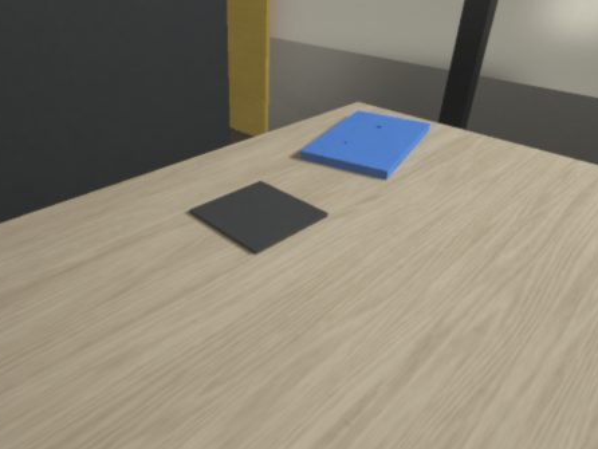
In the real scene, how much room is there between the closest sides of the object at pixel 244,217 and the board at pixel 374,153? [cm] 9
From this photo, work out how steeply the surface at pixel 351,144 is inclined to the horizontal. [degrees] 0
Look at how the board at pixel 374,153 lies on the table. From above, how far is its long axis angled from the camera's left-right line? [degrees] 63
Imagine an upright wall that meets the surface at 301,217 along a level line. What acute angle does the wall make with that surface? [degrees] 89
